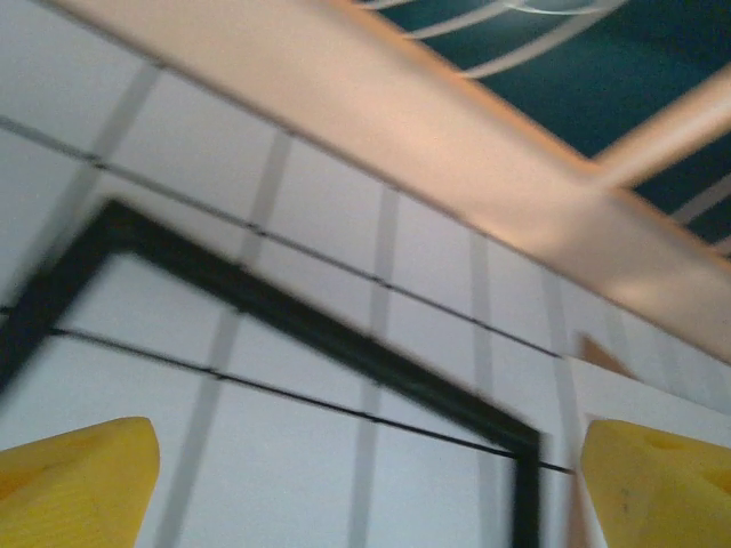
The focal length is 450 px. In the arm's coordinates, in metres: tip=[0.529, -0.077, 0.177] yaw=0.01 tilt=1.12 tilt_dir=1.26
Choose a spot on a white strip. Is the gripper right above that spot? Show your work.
White strip: pixel (720, 191)
Going straight down, the gripper lands at: (179, 504)
Error right in the image ≈ 0.337 m
Error up in the image ≈ 0.235 m
Image right, in the arm's axes = (cos(yaw), sin(yaw)) = (cos(0.01), sin(0.01)) = (1.000, 0.010)
Image up, in the arm's axes = (-sin(yaw), cos(yaw)) = (-0.010, 1.000)
Move = error right × image right + error up × image up = 0.337 × (1.000, 0.010) + 0.235 × (-0.010, 1.000) = (0.335, 0.238) m
Target = tip + move = (0.529, -0.077) + (0.335, 0.238) = (0.864, 0.161) m
Length of the move = √(0.335² + 0.238²) = 0.411 m
Lined up (within 0.02 m)? 0.411 ≥ 0.02, so no
